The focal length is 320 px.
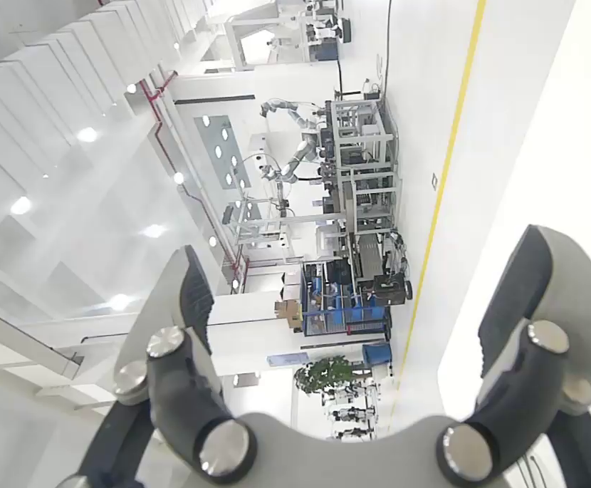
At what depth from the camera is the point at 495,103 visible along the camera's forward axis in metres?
1.682

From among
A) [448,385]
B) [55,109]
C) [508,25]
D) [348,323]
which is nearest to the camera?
[448,385]

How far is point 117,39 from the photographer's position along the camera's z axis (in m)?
3.571

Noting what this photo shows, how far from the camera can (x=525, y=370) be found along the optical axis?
2.47 inches

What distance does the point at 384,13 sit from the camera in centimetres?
361.3

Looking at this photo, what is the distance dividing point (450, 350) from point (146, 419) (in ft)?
2.392

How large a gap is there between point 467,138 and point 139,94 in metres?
4.945

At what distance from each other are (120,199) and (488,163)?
495.4cm

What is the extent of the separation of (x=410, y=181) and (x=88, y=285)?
4564 millimetres

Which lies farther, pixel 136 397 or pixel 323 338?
pixel 323 338

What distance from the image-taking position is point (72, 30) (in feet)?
10.292

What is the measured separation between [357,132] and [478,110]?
2.116 metres

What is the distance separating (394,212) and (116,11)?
4.047 meters

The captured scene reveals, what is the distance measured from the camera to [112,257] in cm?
523.6

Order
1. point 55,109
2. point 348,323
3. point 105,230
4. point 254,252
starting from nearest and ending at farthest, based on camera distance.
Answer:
point 55,109 → point 105,230 → point 348,323 → point 254,252

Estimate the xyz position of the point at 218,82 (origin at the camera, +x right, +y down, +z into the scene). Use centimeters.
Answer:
(-123.5, -275.3, 550.7)

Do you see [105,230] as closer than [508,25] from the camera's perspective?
No

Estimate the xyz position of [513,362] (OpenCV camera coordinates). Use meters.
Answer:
(0.050, 0.027, 0.066)

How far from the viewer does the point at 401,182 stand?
13.481 feet

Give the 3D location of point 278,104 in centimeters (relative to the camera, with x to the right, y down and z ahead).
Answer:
(-23.5, -240.7, 540.5)

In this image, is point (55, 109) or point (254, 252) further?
point (254, 252)

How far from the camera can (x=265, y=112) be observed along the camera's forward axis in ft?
18.415

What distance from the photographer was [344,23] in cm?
471.3
